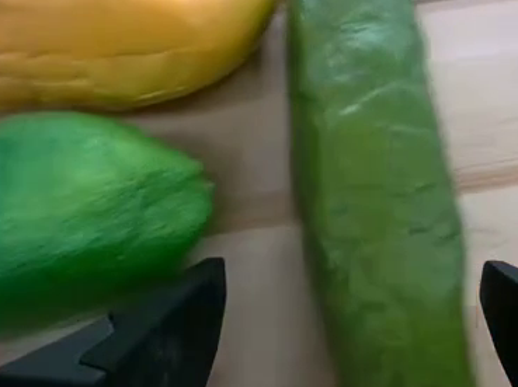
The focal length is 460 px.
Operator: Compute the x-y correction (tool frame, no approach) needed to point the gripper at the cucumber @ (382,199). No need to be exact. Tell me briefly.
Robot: Roughly 3 millimeters right and 22 millimeters up.
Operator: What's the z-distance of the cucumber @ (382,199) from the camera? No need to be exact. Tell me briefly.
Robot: 100 millimeters from the camera.
